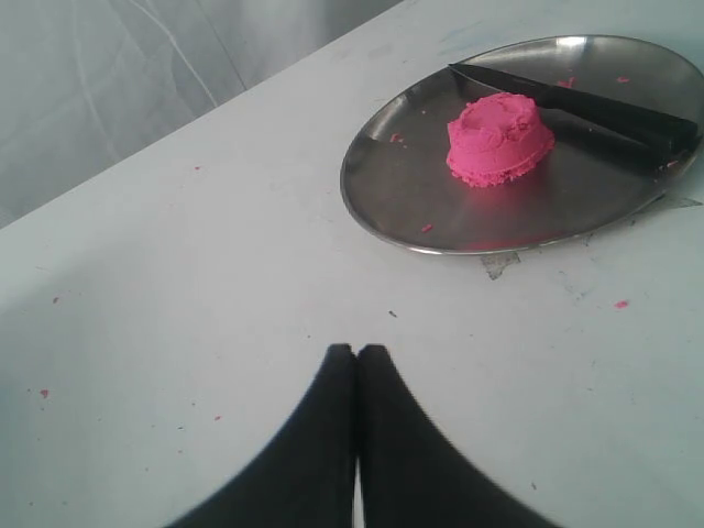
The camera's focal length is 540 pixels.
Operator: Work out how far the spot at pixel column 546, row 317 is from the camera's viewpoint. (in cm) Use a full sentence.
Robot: Seen from the camera, the spot at pixel column 546, row 317 lies at a depth of 29.5 cm.
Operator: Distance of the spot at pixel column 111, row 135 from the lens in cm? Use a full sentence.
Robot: The camera sees the spot at pixel column 111, row 135 at a depth of 78.8 cm.
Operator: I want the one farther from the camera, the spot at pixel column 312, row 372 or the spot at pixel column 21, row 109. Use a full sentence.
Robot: For the spot at pixel column 312, row 372 versus the spot at pixel column 21, row 109, the deeper object is the spot at pixel column 21, row 109.
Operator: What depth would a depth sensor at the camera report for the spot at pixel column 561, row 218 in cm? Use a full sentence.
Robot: The depth of the spot at pixel column 561, row 218 is 33.8 cm.
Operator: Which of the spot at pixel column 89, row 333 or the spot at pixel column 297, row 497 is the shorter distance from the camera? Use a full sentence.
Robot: For the spot at pixel column 89, row 333 versus the spot at pixel column 297, row 497, closer to the camera is the spot at pixel column 297, row 497.
